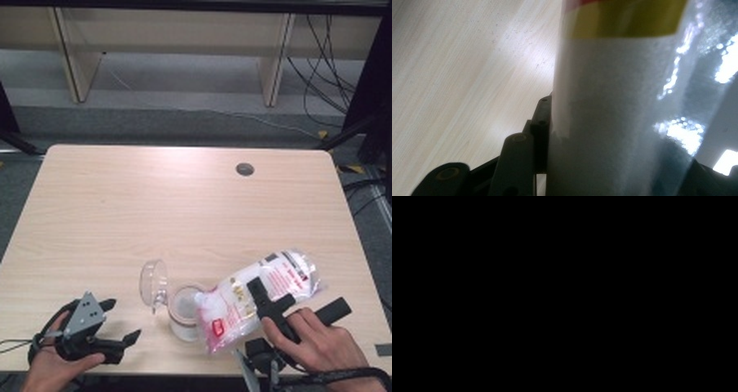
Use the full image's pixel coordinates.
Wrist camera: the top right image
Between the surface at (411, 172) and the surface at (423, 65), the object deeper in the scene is the surface at (411, 172).
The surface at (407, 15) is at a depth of 5 in.
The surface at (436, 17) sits 6 in from the camera.
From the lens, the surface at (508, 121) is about 15 in away.
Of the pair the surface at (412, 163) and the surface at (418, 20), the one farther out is the surface at (412, 163).
